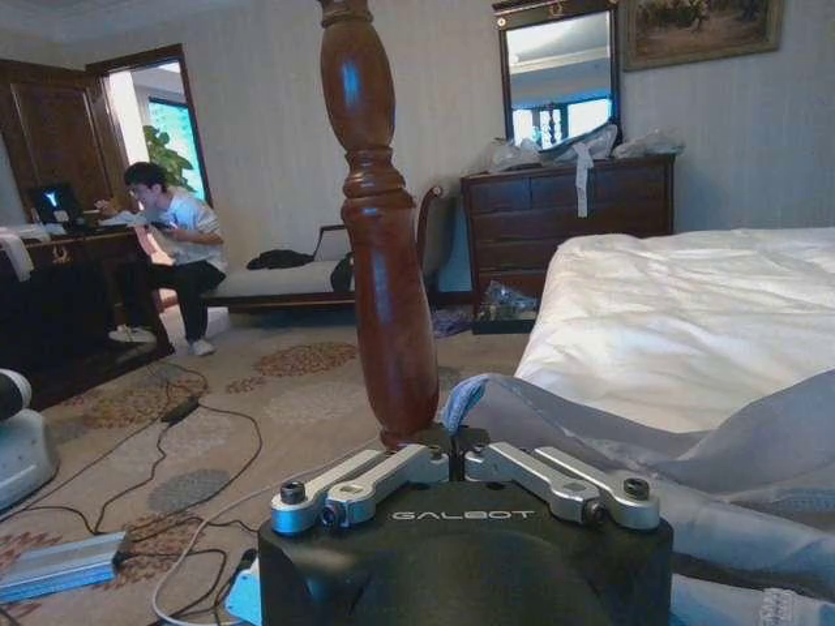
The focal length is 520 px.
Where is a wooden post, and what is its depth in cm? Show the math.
Pixel: (381, 248)
Endpoints: (345, 227), (414, 217)
Apparent size = √((414 − 345)² + (227 − 217)²) = 70 px
True size ≈ 8.3 cm
Distance from the camera = focal length × true size / apparent size = 520 × 8.3 / 70 = 61.7 cm
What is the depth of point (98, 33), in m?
4.014
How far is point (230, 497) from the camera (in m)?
1.548
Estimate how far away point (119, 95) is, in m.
4.265
